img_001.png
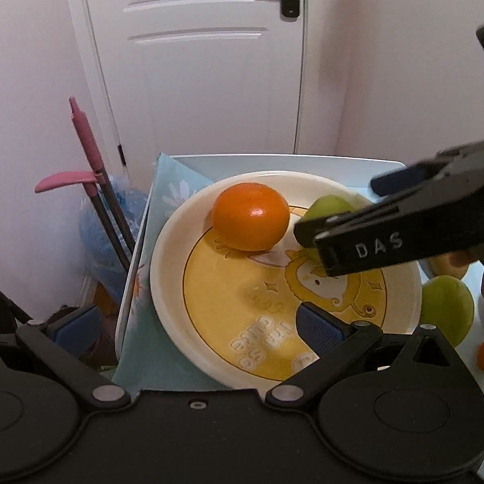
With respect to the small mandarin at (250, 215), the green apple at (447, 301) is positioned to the right in the frame.
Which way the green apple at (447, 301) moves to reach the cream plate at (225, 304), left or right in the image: left.
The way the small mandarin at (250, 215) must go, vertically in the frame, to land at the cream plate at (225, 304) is down.
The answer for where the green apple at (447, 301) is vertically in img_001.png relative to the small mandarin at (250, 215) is down.
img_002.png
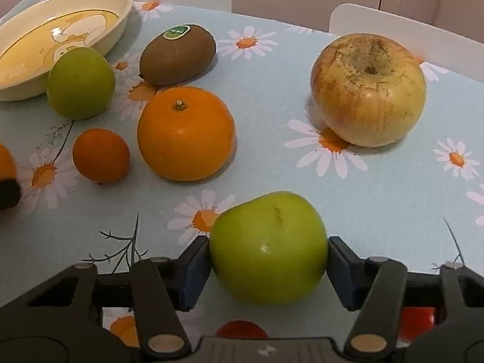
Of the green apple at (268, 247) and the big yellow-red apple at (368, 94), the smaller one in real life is the green apple.
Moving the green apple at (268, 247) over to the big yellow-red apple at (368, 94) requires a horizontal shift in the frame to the right.
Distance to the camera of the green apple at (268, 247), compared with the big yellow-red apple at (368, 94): closer.
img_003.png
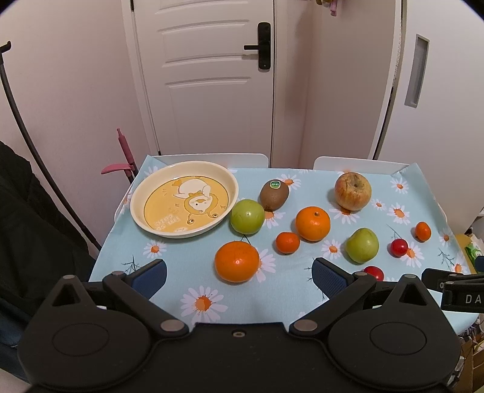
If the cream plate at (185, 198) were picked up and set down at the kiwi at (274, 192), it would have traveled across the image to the right.
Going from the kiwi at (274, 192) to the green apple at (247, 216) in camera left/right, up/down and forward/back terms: 4.9 centimetres left, 3.9 centimetres down and 5.1 centimetres back.
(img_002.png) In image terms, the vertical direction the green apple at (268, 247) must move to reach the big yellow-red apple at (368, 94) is up.
